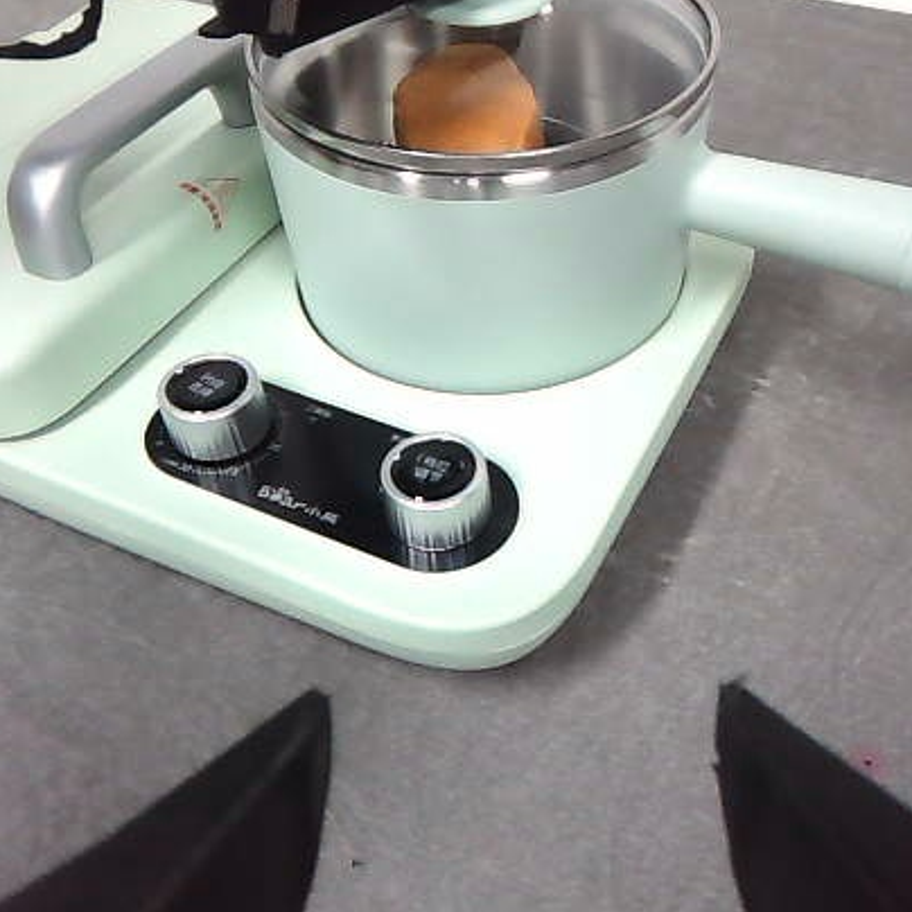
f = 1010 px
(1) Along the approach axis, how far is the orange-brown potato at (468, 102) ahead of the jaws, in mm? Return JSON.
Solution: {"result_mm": 253}
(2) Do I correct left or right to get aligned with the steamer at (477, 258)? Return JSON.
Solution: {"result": "left"}
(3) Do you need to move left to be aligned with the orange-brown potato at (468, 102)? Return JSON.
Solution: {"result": true}
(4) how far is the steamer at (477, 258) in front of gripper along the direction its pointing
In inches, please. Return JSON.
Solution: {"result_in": 8.4}
